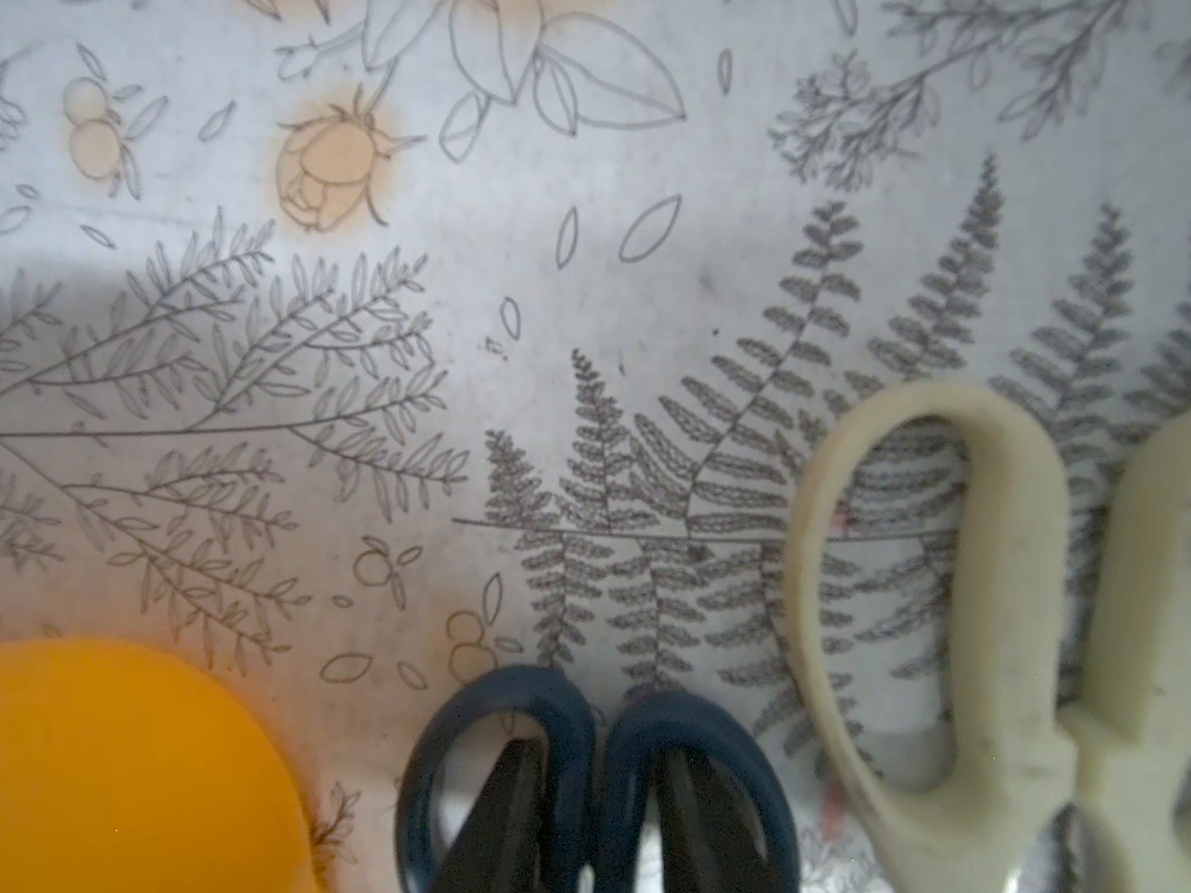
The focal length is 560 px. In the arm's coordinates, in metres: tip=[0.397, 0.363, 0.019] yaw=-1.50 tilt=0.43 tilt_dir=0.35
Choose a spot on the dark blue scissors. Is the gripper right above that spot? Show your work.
Dark blue scissors: at (500, 685)
Going straight down, the gripper lands at: (602, 768)
Offset right in the picture ≈ -0.017 m
Offset up in the picture ≈ 0.013 m
Picture right, in the arm's axes = (cos(yaw), sin(yaw)) = (cos(-1.50), sin(-1.50)) = (0.071, -0.997)
Picture up, in the arm's axes = (-sin(yaw), cos(yaw)) = (0.997, 0.071)
Move = offset right * picture right + offset up * picture up = -0.017 * (0.071, -0.997) + 0.013 * (0.997, 0.071) = (0.012, 0.018) m
Goal = tip + move = (0.397, 0.363) + (0.012, 0.018) = (0.409, 0.381) m
Distance to move = sqrt(0.012^2 + 0.018^2) = 0.022 m
Lined up (within 0.02 m)? 0.022 >= 0.02, so no
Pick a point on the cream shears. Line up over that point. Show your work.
Cream shears: at (1007, 557)
Going straight down, the gripper lands at: (602, 768)
Offset right in the picture ≈ 0.059 m
Offset up in the picture ≈ 0.037 m
Picture right, in the arm's axes = (cos(yaw), sin(yaw)) = (cos(-1.50), sin(-1.50)) = (0.071, -0.997)
Picture up, in the arm's axes = (-sin(yaw), cos(yaw)) = (0.997, 0.071)
Move = offset right * picture right + offset up * picture up = 0.059 * (0.071, -0.997) + 0.037 * (0.997, 0.071) = (0.041, -0.056) m
Goal = tip + move = (0.397, 0.363) + (0.041, -0.056) = (0.438, 0.307) m
Distance to move = sqrt(0.041^2 + (-0.056)^2) = 0.069 m
Lined up before the move (within 0.02 m)? 0.069 >= 0.02, so no
